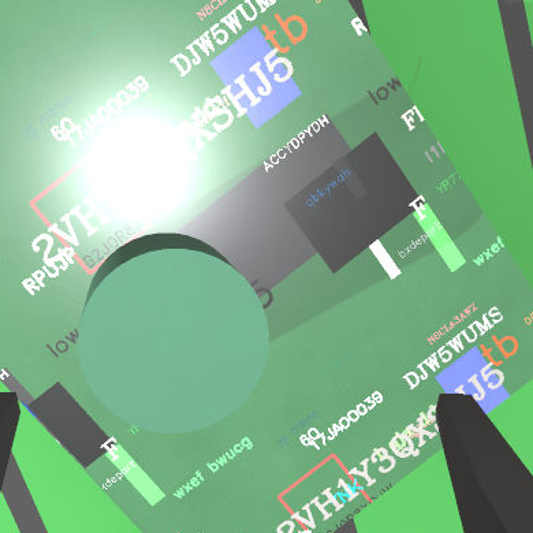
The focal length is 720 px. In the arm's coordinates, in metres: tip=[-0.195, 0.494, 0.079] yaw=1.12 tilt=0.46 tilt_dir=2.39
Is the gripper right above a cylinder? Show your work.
Cylinder: pixel (171, 334)
Spot straight below the gripper: (191, 317)
Offset right in the image ≈ -0.006 m
Offset up in the image ≈ -0.004 m
Image right, in the arm's axes = (cos(yaw), sin(yaw)) = (cos(1.12), sin(1.12)) = (0.436, 0.900)
Image up, in the arm's axes = (-sin(yaw), cos(yaw)) = (-0.900, 0.436)
Move = offset right × image right + offset up × image up = -0.006 × (0.436, 0.900) + (-0.004) × (-0.900, 0.436) = (0.001, -0.007) m
Target = tip + move = (-0.195, 0.494) + (0.001, -0.007) = (-0.194, 0.487) m
Length of the move = √(0.001² + (-0.007)²) = 0.007 m
Lined up (within 0.02 m)? 0.007 < 0.02, so yes
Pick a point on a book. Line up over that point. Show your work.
Book: pixel (209, 138)
Spot straight below the gripper: (191, 317)
Offset right in the image ≈ 0.010 m
Offset up in the image ≈ 0.049 m
Image right, in the arm's axes = (cos(yaw), sin(yaw)) = (cos(1.12), sin(1.12)) = (0.436, 0.900)
Image up, in the arm's axes = (-sin(yaw), cos(yaw)) = (-0.900, 0.436)
Move = offset right × image right + offset up × image up = 0.010 × (0.436, 0.900) + 0.049 × (-0.900, 0.436) = (-0.040, 0.030) m
Target = tip + move = (-0.195, 0.494) + (-0.040, 0.030) = (-0.235, 0.524) m
Length of the move = √((-0.040)² + 0.030²) = 0.050 m
Lined up to begin with (within 0.02 m)? 0.050 ≥ 0.02, so no
